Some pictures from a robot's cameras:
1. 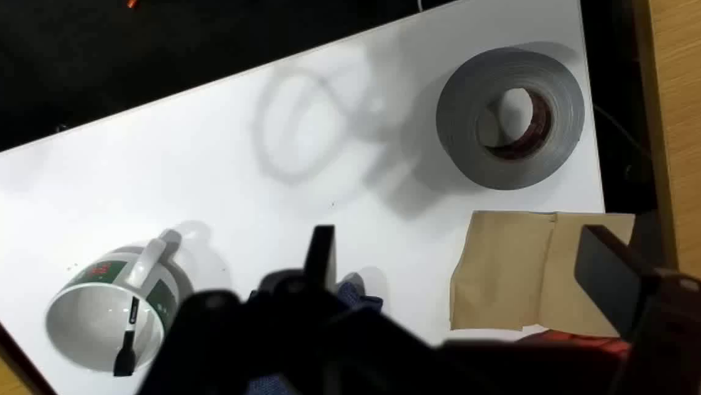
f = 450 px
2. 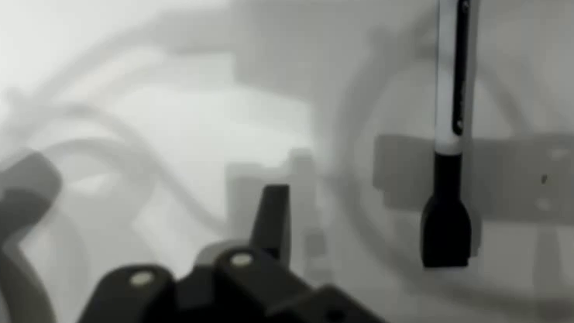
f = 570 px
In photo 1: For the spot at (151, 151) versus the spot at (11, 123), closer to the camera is the spot at (151, 151).
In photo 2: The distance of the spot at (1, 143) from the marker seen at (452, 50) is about 17.1 cm.
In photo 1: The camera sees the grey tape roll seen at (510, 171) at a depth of 49.0 cm.
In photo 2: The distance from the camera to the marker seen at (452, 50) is 19.9 cm.
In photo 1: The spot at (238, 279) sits 57.5 cm from the camera.
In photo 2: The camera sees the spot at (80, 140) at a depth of 22.0 cm.
